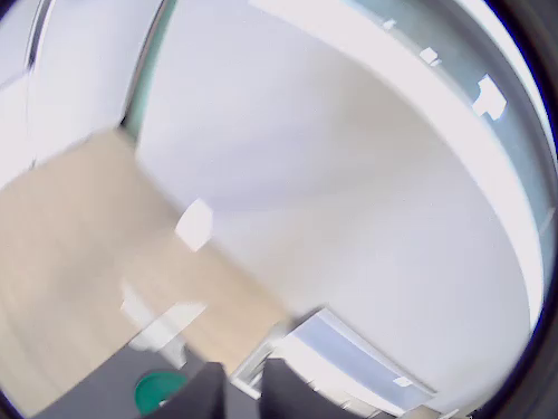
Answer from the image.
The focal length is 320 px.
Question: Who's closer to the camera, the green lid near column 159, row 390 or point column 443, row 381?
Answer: The green lid near column 159, row 390

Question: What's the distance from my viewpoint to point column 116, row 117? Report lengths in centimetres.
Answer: 48.3 cm

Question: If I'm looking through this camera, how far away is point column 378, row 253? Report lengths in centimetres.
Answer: 28.9 cm

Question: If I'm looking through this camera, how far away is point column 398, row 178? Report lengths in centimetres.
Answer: 24.2 cm

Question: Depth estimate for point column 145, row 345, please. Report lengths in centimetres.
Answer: 30.5 cm

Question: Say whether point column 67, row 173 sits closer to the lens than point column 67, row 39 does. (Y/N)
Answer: N

